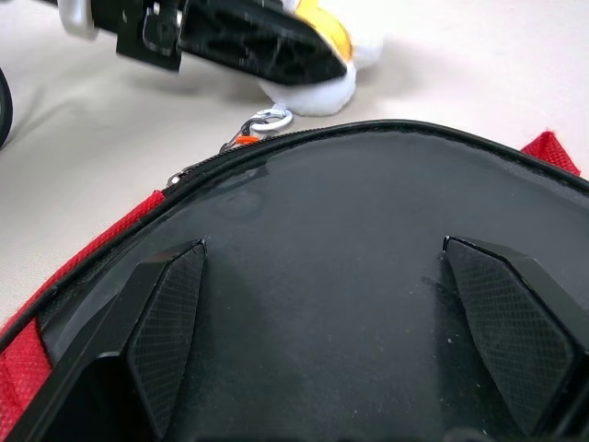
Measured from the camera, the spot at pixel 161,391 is 3in away.
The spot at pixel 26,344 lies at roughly 3in from the camera.
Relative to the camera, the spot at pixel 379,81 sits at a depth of 7in.
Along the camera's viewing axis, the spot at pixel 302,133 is 5in out.
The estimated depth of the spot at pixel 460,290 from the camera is 4in.
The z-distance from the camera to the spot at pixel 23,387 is 3in.
